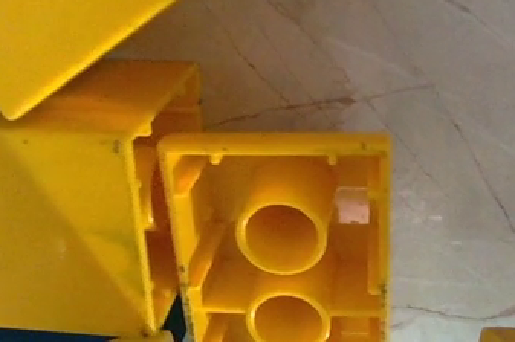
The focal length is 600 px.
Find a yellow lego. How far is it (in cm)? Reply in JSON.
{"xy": [280, 217], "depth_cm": 9.2}
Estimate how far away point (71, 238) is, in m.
0.079
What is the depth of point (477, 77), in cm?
9.7
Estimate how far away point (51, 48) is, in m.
0.069
